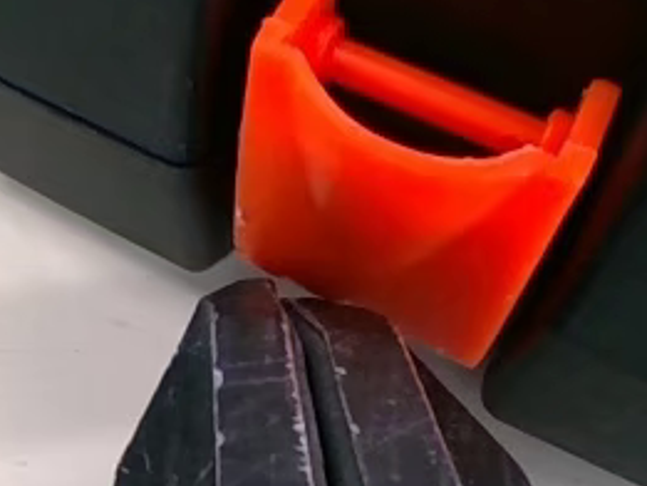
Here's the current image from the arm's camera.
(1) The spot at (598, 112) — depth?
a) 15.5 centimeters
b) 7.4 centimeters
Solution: b) 7.4 centimeters
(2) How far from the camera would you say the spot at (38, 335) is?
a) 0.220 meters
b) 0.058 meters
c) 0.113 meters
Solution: c) 0.113 meters
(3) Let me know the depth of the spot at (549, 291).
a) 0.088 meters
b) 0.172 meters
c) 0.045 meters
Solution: a) 0.088 meters
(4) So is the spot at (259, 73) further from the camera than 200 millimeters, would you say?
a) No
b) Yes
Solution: a) No
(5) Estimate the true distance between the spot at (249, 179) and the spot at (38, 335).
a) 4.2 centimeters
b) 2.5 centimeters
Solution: a) 4.2 centimeters
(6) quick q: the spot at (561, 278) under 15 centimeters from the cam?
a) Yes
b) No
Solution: a) Yes
